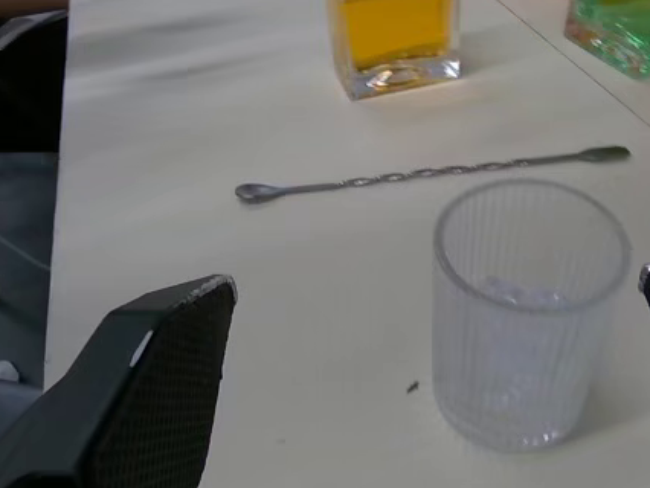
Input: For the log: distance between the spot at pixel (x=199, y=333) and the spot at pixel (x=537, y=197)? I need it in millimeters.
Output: Approximately 178 millimeters.
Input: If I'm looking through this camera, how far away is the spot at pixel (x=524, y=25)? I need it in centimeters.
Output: Roughly 51.1 centimeters.
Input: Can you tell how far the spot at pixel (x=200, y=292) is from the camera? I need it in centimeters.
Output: About 8.8 centimeters from the camera.
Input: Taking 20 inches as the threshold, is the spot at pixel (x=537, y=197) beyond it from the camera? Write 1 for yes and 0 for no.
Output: 0
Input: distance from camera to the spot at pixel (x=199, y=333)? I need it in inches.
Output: I'd say 3.4 inches.
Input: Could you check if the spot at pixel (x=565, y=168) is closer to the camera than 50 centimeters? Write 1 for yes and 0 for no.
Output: 1
